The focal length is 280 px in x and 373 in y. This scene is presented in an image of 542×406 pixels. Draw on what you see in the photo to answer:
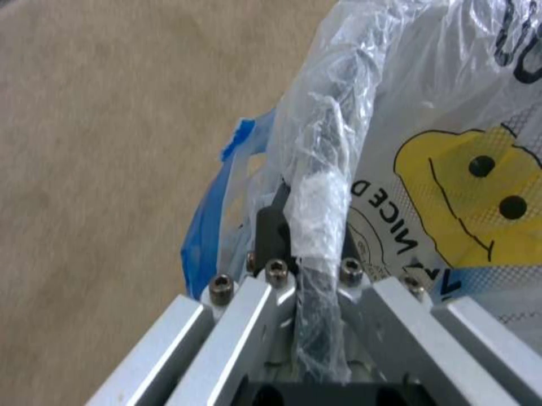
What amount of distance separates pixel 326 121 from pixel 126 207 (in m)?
0.36

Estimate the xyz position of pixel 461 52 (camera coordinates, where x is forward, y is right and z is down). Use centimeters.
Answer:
(15.0, 10.4, -6.4)

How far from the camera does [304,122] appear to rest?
4.70 inches

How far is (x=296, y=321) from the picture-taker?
99mm

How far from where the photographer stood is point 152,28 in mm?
487

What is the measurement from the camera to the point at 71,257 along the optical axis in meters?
0.35

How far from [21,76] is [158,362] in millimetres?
477

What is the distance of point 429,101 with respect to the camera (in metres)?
0.17

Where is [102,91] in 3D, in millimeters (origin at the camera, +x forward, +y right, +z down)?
(420, -265, -133)

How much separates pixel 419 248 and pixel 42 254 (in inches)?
16.83

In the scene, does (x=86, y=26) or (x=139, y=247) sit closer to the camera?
(x=139, y=247)

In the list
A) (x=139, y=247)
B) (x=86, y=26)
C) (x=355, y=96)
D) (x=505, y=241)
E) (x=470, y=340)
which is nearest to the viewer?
(x=470, y=340)

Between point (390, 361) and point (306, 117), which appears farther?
point (306, 117)

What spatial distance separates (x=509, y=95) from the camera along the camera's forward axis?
15.8cm

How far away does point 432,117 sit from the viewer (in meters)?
0.18

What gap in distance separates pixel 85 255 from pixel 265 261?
1.144ft

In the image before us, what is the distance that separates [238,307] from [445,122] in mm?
167

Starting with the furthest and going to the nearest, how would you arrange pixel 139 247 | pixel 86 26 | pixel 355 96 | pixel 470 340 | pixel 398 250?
pixel 86 26, pixel 139 247, pixel 398 250, pixel 355 96, pixel 470 340

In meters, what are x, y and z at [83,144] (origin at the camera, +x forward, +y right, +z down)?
(0.389, -0.273, -0.066)

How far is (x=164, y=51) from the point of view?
19.10 inches

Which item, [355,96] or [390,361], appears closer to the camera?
[390,361]

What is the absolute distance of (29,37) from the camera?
0.40 meters

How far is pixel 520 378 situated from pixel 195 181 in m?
0.43
